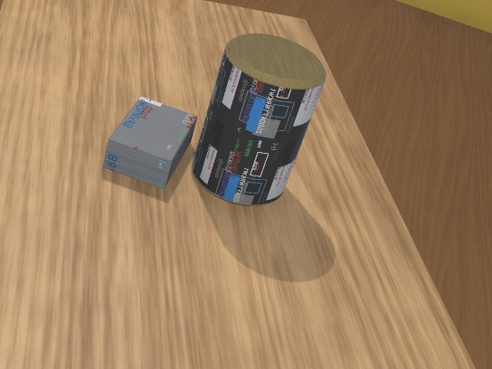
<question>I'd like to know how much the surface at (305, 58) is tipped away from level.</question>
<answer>Approximately 0°.</answer>
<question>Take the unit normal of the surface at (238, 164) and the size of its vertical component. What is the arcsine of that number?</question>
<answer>Approximately 0°.</answer>
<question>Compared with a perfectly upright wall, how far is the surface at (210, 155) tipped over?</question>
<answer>Approximately 0°.</answer>
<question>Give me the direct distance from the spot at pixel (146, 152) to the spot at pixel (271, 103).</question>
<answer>Approximately 10 cm.</answer>
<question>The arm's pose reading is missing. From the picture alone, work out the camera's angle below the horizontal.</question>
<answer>Approximately 34°.</answer>
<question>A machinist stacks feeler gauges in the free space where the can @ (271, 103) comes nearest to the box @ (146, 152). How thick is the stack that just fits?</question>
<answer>Approximately 1 cm.</answer>
